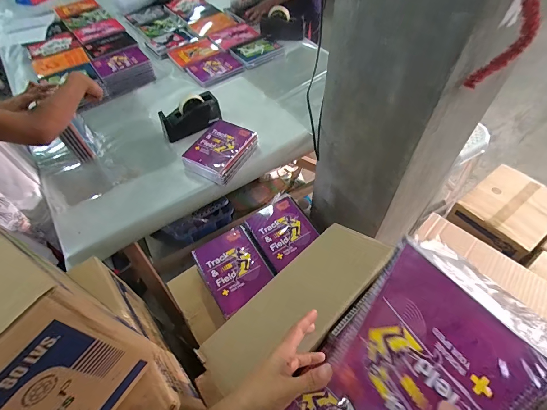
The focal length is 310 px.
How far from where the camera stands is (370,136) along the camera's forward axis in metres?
0.746

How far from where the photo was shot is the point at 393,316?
308 mm

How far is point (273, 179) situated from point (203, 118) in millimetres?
676

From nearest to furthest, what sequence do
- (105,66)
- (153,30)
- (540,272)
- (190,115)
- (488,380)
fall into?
(488,380) → (190,115) → (540,272) → (105,66) → (153,30)

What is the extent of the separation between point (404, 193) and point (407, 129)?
0.714 ft

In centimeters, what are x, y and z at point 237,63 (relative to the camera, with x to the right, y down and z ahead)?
(-16.8, -66.7, 144.4)

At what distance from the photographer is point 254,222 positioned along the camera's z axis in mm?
885

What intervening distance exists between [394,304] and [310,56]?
1.445 m

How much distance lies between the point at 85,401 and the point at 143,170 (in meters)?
0.859

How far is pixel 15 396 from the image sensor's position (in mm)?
281

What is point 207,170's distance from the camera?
0.976 meters

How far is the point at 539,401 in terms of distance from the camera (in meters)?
0.202

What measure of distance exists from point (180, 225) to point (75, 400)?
3.941 ft

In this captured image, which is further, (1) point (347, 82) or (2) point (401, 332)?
(1) point (347, 82)

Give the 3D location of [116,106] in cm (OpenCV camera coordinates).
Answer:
(-64.8, -40.7, 126.9)

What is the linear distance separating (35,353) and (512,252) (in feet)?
5.703

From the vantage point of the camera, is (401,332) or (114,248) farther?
(114,248)

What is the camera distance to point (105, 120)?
126.1 cm

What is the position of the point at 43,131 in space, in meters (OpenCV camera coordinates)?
(-0.609, -0.194, 0.813)

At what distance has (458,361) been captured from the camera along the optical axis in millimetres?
244

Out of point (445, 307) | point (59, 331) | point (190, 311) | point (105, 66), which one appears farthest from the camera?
point (105, 66)

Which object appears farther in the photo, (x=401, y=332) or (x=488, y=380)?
(x=401, y=332)

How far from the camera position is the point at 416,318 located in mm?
285
